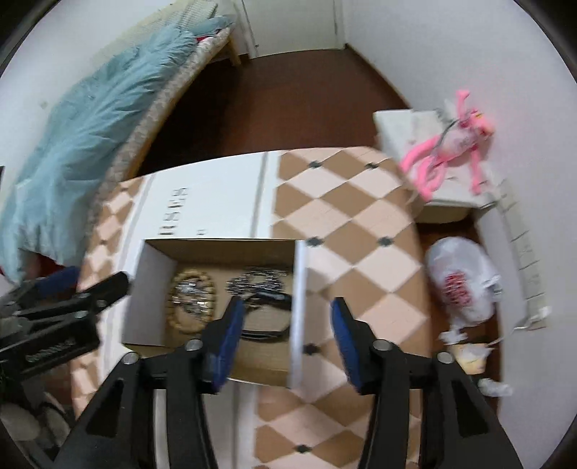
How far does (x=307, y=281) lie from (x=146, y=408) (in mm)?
206

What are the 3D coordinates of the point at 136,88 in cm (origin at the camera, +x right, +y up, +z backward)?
(-48.3, 50.4, -45.7)

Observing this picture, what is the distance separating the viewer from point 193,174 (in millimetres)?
338

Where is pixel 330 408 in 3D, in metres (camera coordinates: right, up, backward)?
(0.045, -0.167, -0.180)

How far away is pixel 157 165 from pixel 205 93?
0.82 metres

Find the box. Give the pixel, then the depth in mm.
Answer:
(152, 289), 222 mm

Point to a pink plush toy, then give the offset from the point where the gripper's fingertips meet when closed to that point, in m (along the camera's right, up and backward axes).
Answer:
(443,144), offset (0.498, 0.357, -0.396)

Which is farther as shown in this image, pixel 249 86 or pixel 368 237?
pixel 249 86

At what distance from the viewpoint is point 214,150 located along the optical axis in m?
1.04

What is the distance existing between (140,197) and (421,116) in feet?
3.02

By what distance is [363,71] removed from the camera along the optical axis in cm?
125.5

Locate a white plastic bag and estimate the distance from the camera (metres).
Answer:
(461, 281), 0.445 metres

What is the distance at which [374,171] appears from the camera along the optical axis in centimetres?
28.6

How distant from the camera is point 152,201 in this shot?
1.085 ft

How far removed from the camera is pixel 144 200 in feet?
1.11

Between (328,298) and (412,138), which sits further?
(412,138)

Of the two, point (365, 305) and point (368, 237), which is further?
point (368, 237)

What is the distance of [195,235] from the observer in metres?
0.29

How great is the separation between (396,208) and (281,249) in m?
0.16

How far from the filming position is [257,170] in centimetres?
31.7
